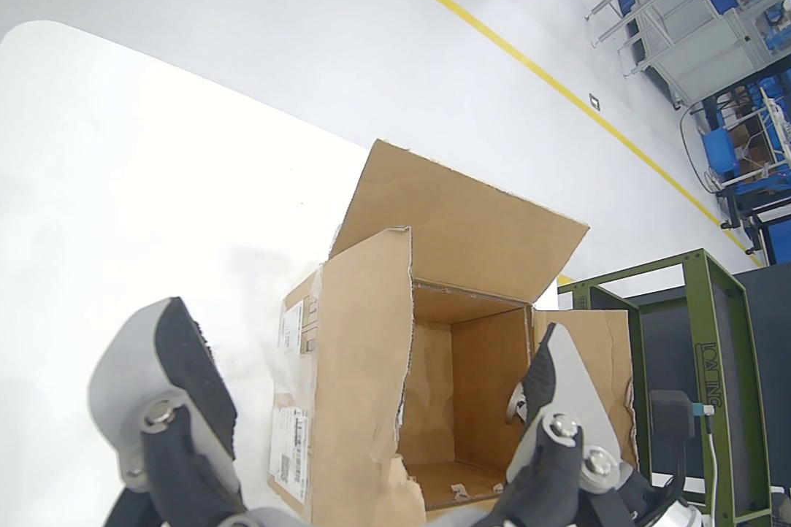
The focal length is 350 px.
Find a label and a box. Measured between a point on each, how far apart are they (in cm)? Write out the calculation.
Label: pixel (291, 422), depth ≈ 37.0 cm
Box: pixel (407, 345), depth ≈ 22.3 cm
Difference across the image ≈ 14.6 cm
Depth difference = 37.0 - 22.3 = 14.7 cm
Total distance = √(difference across the image² + depth difference²) = √(14.6² + 14.7²) = 20.7 cm
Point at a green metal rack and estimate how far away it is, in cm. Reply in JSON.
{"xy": [722, 345], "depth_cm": 80.3}
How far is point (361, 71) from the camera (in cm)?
143.8
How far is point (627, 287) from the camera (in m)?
2.081
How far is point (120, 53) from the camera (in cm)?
42.8
